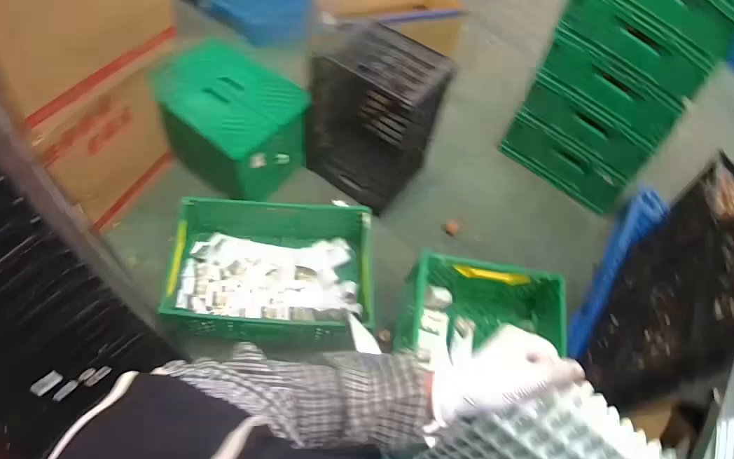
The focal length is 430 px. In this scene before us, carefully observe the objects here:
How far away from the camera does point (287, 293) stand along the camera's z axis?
53.36 inches

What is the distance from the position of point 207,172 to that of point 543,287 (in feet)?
3.822

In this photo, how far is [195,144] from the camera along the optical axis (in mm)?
1393

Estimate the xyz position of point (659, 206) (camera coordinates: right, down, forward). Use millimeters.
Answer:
(1162, -43, 1412)

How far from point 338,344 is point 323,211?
44.2cm

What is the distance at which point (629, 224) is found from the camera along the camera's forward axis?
5.146 feet

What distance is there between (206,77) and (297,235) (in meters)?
0.684

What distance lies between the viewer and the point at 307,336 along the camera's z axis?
48.87 inches

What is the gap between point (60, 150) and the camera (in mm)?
946

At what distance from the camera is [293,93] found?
147.2 cm

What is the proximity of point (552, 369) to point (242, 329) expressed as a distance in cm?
106.2

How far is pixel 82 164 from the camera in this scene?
1.060 metres

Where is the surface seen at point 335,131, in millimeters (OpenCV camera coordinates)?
(-108, -342, 1480)

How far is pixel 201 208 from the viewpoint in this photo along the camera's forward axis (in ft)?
4.360

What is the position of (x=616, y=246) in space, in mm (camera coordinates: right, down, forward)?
(1039, 103, 1572)

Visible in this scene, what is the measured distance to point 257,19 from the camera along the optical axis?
6.204 ft

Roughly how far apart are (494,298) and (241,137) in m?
0.879
